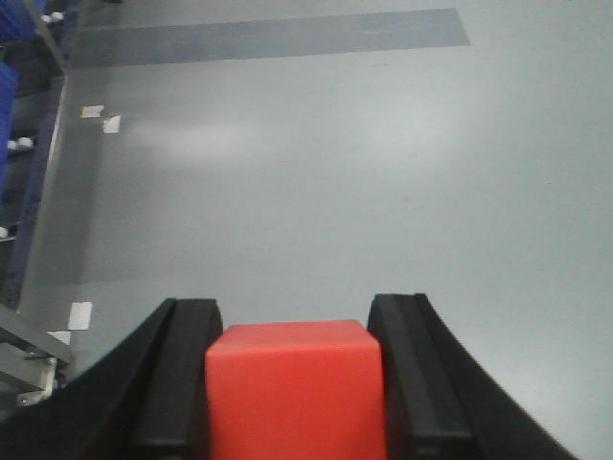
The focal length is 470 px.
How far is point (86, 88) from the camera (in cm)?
153.8
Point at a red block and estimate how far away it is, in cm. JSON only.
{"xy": [294, 388], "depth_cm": 10.4}
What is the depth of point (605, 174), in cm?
134.0
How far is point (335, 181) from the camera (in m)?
1.34
